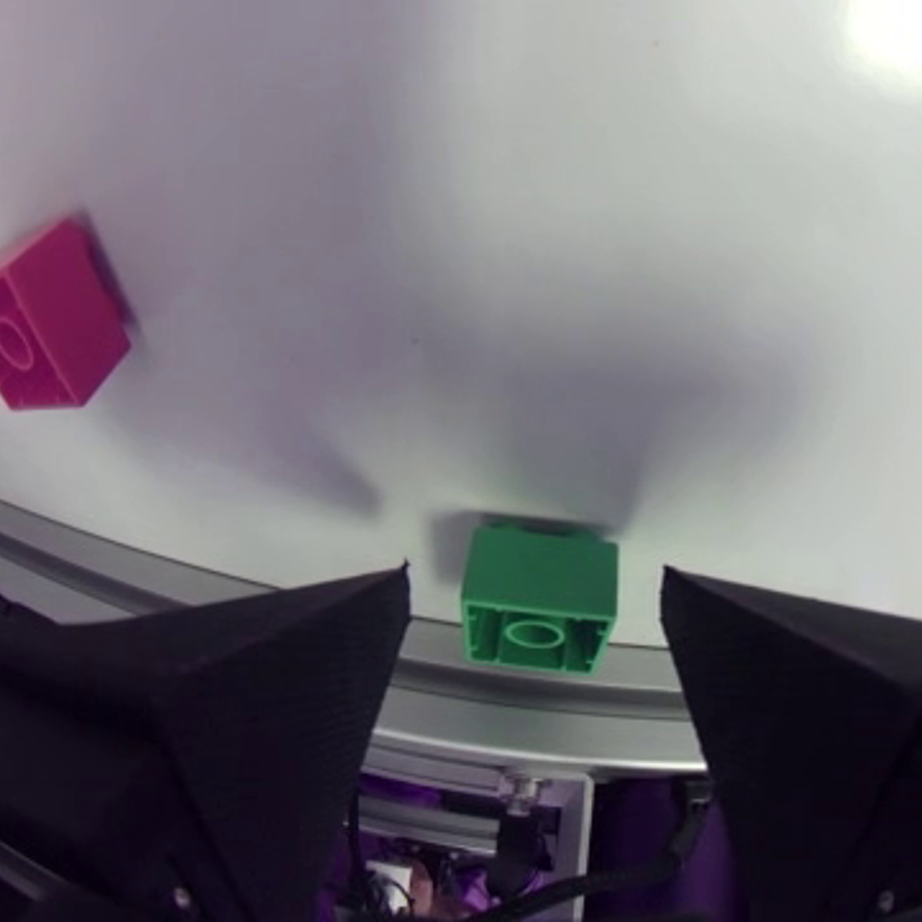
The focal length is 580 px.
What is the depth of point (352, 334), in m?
0.10
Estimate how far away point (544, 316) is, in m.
0.09
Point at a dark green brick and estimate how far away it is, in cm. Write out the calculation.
Position in the image: (533, 595)
Endpoints: (459, 586), (616, 604)
Apparent span = √((616 - 459)² + (604 - 586)²) = 158 px
Actual span ≈ 3.3 cm
Depth = focal length · actual span / apparent span = 580 · 3.3 / 158 = 12.1 cm
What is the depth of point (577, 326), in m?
0.09
